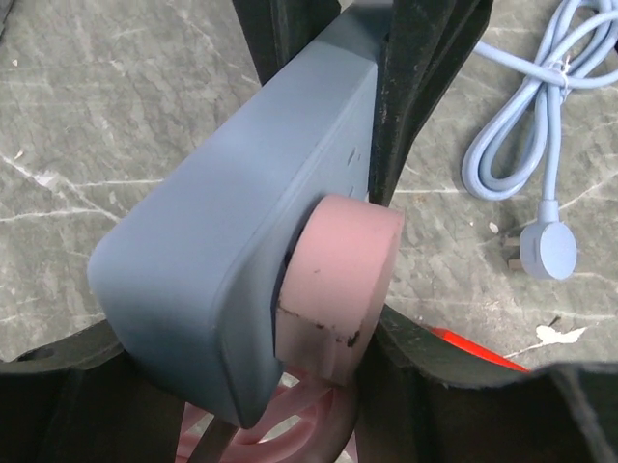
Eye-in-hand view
viewer distance to the spot at pixel x=61, y=305 - 12 inches
the spot at pixel x=347, y=422 distance to camera - 4 inches
distance from the spot at pixel x=491, y=122 to the spot at pixel x=347, y=422 - 10 inches
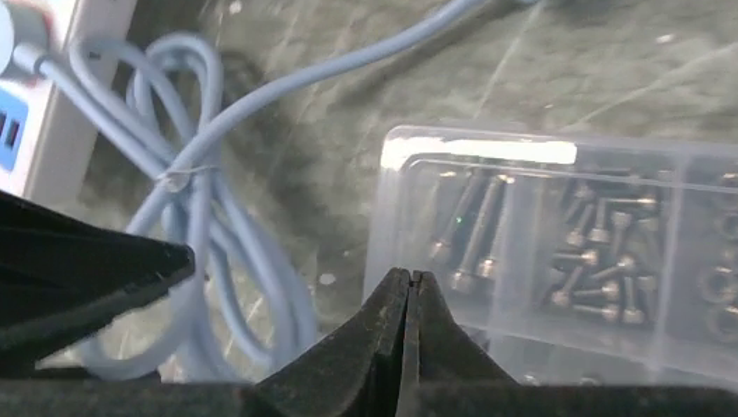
viewer distance to the spot at pixel x=399, y=234 - 10 inches
the spot at pixel x=364, y=272 distance to camera - 11 inches
distance from the spot at pixel x=418, y=316 to the spot at pixel x=692, y=203 - 6 inches
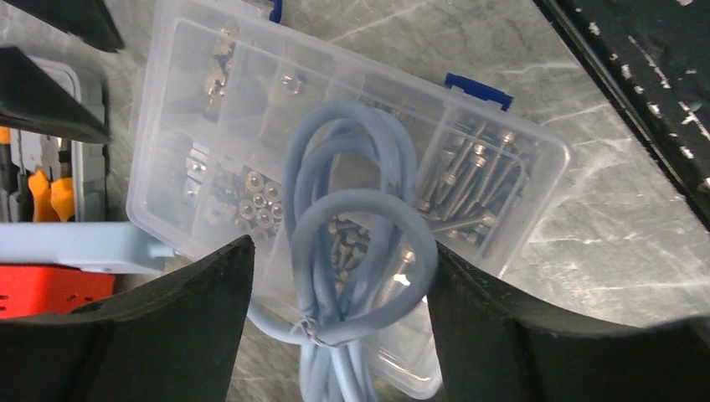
viewer distance to the spot at pixel x=116, y=75 - 10 inches
the spot at pixel x=360, y=148 distance to camera - 5 inches
distance from the spot at pixel x=473, y=242 to the spot at pixel x=314, y=241 - 4 inches
